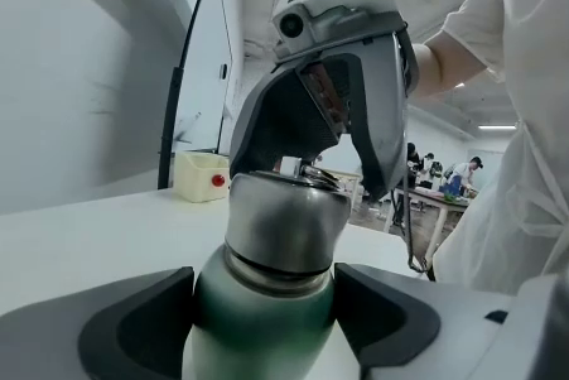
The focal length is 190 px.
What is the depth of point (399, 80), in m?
0.074
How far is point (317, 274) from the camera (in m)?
0.081
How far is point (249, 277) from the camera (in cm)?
7.9
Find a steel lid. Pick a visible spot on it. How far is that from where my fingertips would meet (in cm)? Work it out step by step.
Where the fingertips would meet: pixel (275, 258), depth ≈ 11.0 cm
Steel lid: pixel (287, 224), depth ≈ 7.7 cm
Ahead = object depth − fingertip depth = 7.7 − 11.0 = -3.3 cm
Right of the fingertips ≈ 0.2 cm
Down from the fingertips ≈ -3.1 cm
Distance = √(ahead² + right² + down²) = √((-3.3)² + 0.2² + (-3.1)²) = 4.5 cm
